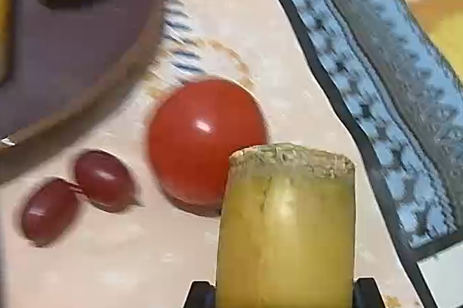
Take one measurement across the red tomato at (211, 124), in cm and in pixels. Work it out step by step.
Physical size ~ 4.8 cm
Endpoints: (163, 190), (240, 86)
Size in pixels = sqrt((240 - 163)**2 + (190 - 86)**2) = 129 px
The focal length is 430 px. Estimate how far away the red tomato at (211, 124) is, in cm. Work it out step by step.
Depth = focal length * physical size / size in pixels = 430 * 4.8 / 129 = 16.0 cm
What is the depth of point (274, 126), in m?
0.199
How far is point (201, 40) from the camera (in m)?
0.214
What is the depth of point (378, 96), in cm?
21.8
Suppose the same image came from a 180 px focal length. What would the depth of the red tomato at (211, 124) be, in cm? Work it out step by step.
Depth = focal length * physical size / size in pixels = 180 * 4.8 / 129 = 6.7 cm
